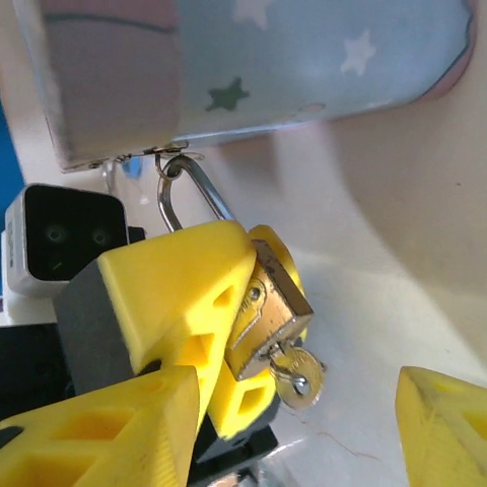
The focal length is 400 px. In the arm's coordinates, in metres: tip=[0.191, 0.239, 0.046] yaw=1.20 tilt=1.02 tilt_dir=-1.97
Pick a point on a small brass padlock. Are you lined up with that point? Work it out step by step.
Small brass padlock: pixel (266, 309)
Where the gripper would land if lowered vertically: (414, 333)
Gap right in the image ≈ -0.015 m
Gap up in the image ≈ 0.013 m
Image right, in the arm's axes = (cos(yaw), sin(yaw)) = (cos(1.20), sin(1.20)) = (0.362, 0.932)
Image up, in the arm's axes = (-sin(yaw), cos(yaw)) = (-0.932, 0.362)
Move = gap right × image right + gap up × image up = -0.015 × (0.362, 0.932) + 0.013 × (-0.932, 0.362) = (-0.018, -0.009) m
Target = tip + move = (0.191, 0.239) + (-0.018, -0.009) = (0.173, 0.230) m
Length of the move = √((-0.018)² + (-0.009)²) = 0.02012 m
Lined up (within 0.02 m)? 0.02012 ≥ 0.02, so no
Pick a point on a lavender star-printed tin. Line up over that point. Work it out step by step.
Lavender star-printed tin: pixel (275, 60)
Where the gripper would land if lowered vertically: (414, 333)
Gap right in the image ≈ 0.002 m
Gap up in the image ≈ 0.069 m
Image right, in the arm's axes = (cos(yaw), sin(yaw)) = (cos(1.20), sin(1.20)) = (0.362, 0.932)
Image up, in the arm's axes = (-sin(yaw), cos(yaw)) = (-0.932, 0.362)
Move = gap right × image right + gap up × image up = 0.002 × (0.362, 0.932) + 0.069 × (-0.932, 0.362) = (-0.064, 0.027) m
Target = tip + move = (0.191, 0.239) + (-0.064, 0.027) = (0.127, 0.266) m
Length of the move = √((-0.064)² + 0.027²) = 0.069 m
Lined up already (within 0.02 m)? 0.069 ≥ 0.02, so no
